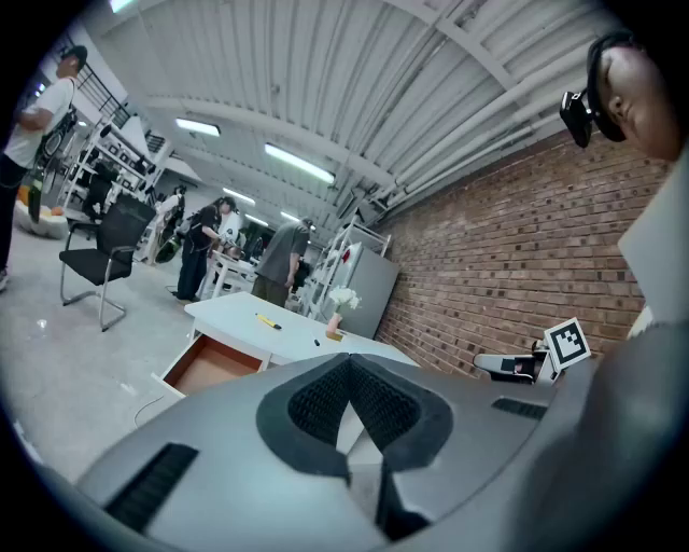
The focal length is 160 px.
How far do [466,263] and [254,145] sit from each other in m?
3.893

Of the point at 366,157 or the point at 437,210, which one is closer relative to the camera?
the point at 437,210

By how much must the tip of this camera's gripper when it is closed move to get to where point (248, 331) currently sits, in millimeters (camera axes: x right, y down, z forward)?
(-368, 156, 414)

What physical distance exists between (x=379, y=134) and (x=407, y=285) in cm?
185.8

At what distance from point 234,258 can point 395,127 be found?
2.543 m

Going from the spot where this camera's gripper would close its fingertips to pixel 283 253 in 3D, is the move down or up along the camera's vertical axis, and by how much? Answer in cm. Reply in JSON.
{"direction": "up", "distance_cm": 26.7}

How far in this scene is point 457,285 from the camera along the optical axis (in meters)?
1.077

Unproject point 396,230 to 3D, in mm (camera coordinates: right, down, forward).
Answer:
(747, -663, 2361)

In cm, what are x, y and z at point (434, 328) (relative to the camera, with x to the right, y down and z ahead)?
(65.7, 40.9, 111.2)

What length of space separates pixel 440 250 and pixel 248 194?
17.804ft

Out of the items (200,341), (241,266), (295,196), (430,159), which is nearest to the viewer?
(200,341)

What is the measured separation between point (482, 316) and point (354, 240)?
1.957 meters

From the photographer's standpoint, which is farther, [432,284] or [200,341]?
[432,284]

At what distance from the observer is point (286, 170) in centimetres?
311.8

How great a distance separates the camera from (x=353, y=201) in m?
2.932

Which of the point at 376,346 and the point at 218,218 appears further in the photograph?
the point at 218,218

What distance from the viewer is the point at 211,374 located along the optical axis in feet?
1.555

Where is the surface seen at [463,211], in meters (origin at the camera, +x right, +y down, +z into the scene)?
(1.050, -0.563, 1.241)

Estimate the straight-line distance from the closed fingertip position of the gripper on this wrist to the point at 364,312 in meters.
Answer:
1.562

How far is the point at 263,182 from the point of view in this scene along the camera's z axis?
3.770 m

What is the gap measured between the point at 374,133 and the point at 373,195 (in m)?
1.062

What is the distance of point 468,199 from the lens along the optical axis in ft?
3.969

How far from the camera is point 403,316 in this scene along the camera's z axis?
4.905 ft

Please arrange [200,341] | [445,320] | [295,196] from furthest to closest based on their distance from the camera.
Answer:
[295,196]
[445,320]
[200,341]

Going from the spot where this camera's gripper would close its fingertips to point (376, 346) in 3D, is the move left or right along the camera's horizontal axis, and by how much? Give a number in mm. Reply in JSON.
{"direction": "right", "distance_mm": 192}

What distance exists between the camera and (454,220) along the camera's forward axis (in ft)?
4.303

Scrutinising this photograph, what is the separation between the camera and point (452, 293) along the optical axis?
1.085 metres
